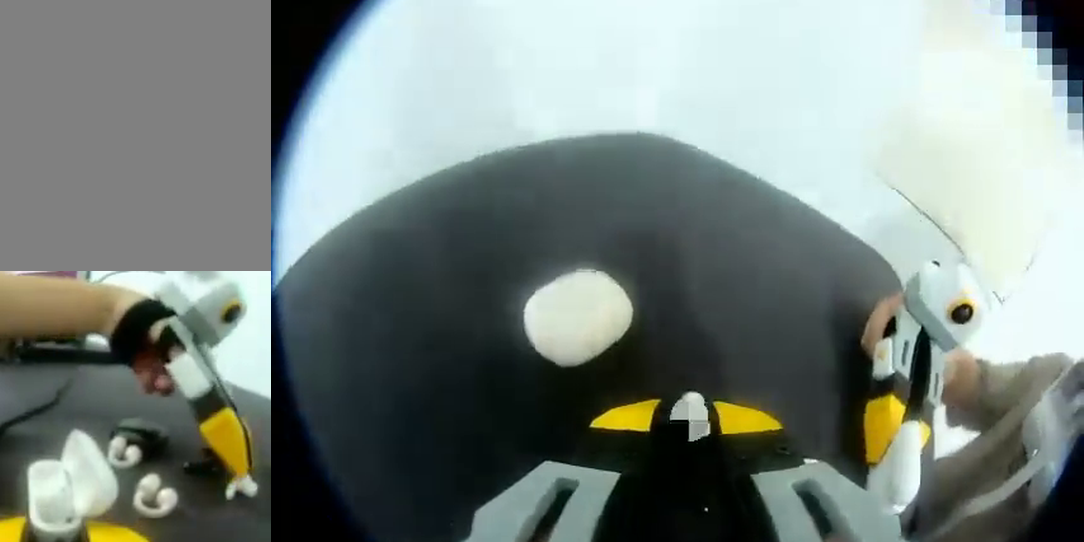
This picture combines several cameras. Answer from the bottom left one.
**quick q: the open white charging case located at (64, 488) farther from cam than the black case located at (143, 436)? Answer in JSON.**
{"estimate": false}

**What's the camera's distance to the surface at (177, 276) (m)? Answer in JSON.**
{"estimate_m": 0.215}

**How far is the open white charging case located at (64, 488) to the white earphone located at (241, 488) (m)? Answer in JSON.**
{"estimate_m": 0.137}

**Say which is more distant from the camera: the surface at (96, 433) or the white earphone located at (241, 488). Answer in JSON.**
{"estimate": "surface at (96, 433)"}

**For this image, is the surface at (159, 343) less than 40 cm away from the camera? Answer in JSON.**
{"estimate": true}

